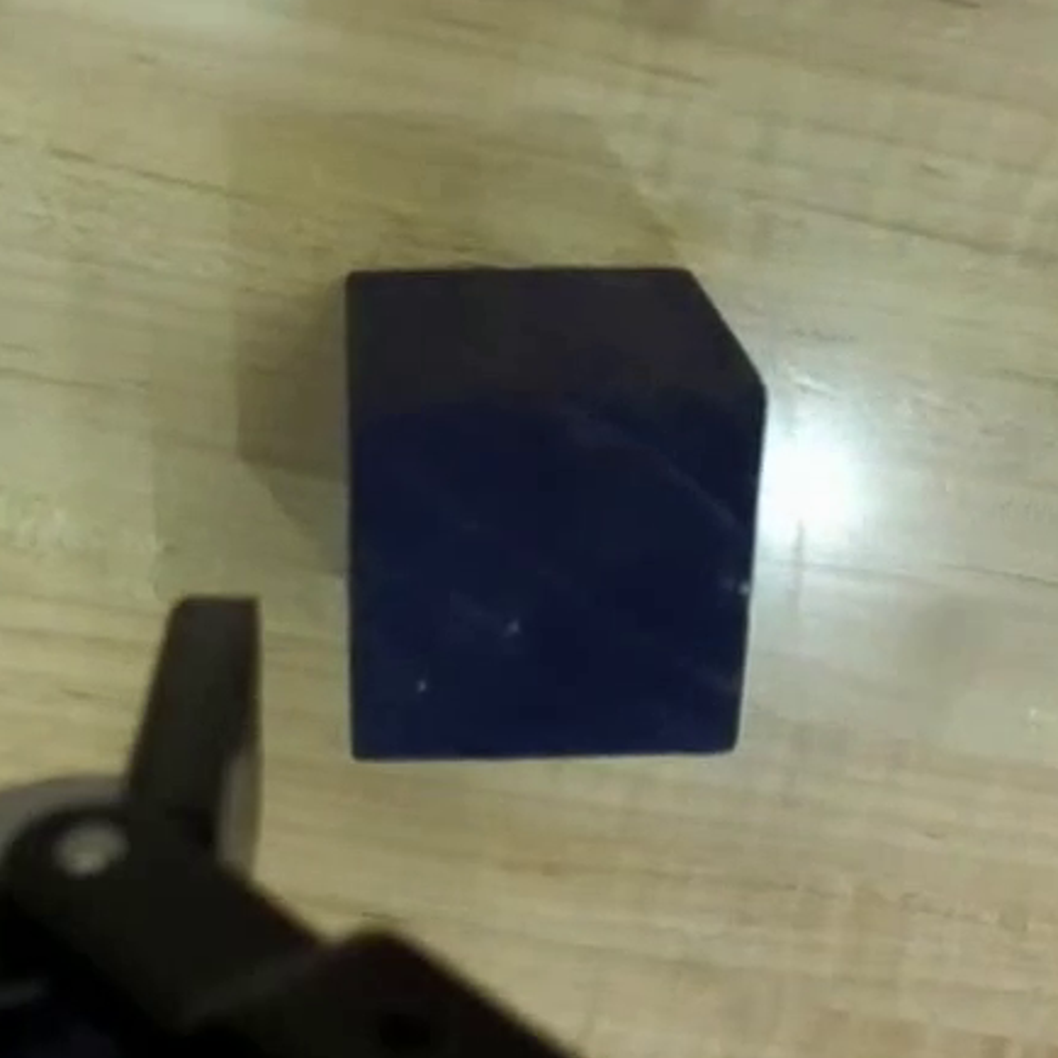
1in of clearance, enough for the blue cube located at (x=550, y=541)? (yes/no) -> no
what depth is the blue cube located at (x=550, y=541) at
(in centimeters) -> The depth is 22cm.
